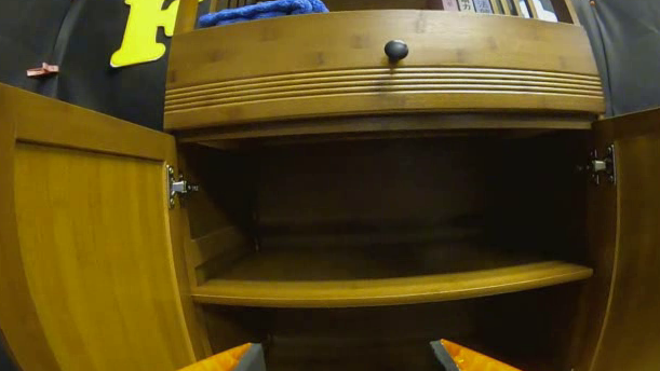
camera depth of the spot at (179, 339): 34.6 centimetres
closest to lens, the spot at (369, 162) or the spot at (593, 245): the spot at (593, 245)
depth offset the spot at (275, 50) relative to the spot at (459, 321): -38.6 centimetres
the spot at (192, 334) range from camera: 38.3 centimetres
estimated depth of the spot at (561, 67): 33.9 centimetres
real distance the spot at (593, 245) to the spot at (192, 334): 53.7 centimetres
